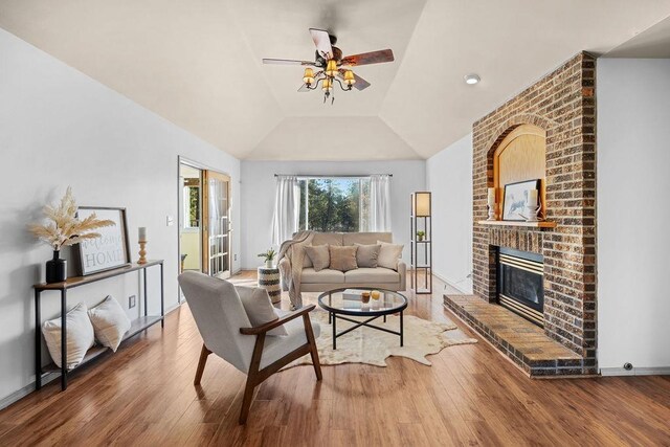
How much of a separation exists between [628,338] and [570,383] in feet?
2.00

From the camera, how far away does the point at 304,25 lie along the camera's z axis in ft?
10.5

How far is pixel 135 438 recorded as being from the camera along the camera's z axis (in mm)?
1956

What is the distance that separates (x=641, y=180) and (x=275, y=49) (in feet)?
11.3

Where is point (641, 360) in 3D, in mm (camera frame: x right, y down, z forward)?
(2341, 1048, 2672)

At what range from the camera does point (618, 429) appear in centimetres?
201

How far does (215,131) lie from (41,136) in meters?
2.91

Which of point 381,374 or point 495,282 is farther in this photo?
point 495,282

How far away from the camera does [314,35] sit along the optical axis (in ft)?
8.62

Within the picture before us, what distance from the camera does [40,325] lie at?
2.46m

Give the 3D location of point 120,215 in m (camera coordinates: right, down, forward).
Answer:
(-2.11, -0.08, 3.45)

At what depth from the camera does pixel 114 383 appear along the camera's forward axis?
102 inches

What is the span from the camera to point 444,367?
2.81 metres

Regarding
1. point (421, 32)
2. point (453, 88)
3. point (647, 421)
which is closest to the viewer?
point (647, 421)

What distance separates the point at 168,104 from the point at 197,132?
1115 millimetres

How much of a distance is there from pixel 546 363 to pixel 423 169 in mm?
5456

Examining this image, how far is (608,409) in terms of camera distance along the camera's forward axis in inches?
86.9

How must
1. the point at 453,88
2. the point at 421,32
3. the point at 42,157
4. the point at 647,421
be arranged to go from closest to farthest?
the point at 647,421 < the point at 42,157 < the point at 421,32 < the point at 453,88

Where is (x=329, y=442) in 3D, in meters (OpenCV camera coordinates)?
(-0.03, 1.19, 1.91)

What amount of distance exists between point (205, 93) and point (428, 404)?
12.9 ft

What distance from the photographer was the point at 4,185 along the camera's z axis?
2262mm

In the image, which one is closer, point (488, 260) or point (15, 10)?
point (15, 10)
